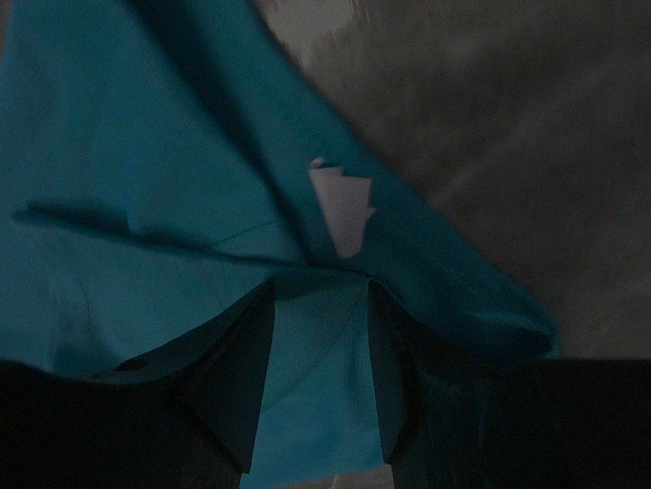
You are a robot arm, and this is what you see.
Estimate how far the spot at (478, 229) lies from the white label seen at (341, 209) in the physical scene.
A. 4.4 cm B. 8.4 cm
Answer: A
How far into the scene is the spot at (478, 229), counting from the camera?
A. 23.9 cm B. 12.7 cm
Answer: B
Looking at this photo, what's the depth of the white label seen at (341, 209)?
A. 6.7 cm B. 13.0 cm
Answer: B
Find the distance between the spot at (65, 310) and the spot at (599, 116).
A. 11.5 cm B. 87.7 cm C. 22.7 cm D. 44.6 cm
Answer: C
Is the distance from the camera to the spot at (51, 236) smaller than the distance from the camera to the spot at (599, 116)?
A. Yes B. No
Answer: B
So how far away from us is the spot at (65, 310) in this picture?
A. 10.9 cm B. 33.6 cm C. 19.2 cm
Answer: C
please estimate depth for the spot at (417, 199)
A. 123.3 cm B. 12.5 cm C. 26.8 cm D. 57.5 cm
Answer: B
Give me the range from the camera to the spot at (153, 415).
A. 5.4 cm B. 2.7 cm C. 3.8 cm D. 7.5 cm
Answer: A
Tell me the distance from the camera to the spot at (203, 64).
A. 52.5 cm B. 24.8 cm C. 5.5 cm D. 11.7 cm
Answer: D
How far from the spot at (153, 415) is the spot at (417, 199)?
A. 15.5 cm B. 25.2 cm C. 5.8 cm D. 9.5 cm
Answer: D
